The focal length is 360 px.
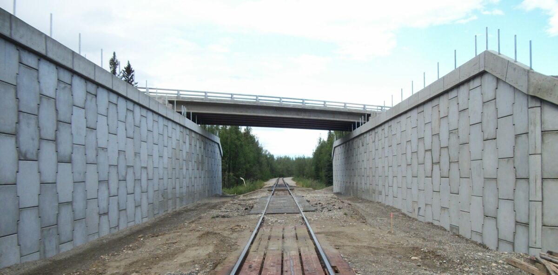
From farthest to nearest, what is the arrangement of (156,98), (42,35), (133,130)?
(156,98)
(133,130)
(42,35)

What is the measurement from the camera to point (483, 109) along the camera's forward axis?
29.9 ft

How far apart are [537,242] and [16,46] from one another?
442 inches

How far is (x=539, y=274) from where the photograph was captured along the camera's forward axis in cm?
603

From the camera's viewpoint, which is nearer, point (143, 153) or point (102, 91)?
point (102, 91)

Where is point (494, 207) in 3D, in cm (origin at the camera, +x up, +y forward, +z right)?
(-165, 852, 506)

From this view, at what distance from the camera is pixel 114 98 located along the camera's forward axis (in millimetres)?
11922

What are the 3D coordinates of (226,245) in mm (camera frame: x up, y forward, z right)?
(-2699, 9062, -1320)

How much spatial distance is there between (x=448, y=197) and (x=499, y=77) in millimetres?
4203

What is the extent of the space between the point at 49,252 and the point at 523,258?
994cm

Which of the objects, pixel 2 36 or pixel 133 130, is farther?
pixel 133 130

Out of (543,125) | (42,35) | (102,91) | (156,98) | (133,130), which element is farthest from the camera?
(156,98)

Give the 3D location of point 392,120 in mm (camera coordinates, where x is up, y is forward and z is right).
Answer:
(833, 17531, 5479)

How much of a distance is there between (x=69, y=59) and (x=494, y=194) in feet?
36.0

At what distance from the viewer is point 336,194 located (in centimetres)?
3064

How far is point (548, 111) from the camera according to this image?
22.7ft

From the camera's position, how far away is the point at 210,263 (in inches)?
282

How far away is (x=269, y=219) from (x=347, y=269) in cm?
789

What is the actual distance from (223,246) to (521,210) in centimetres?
665

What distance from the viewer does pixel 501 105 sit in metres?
8.38

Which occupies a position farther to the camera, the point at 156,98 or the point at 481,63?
the point at 156,98

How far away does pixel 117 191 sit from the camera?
1201 centimetres

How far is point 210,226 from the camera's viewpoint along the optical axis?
41.3ft
